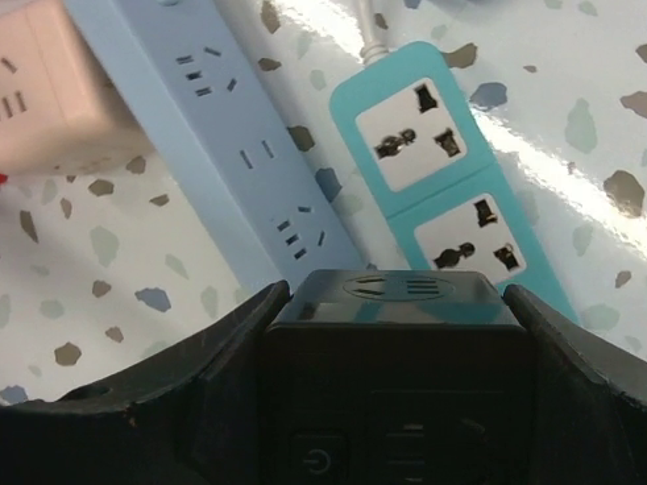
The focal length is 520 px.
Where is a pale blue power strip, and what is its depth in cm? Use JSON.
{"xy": [196, 83], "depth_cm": 18.7}
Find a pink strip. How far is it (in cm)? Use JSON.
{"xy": [30, 102], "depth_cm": 19.3}
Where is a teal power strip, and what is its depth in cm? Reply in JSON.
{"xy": [439, 174], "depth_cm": 19.9}
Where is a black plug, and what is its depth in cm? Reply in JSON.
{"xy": [393, 417], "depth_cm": 10.3}
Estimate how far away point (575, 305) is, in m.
0.226
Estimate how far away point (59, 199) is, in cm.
26.0
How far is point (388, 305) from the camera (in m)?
0.122
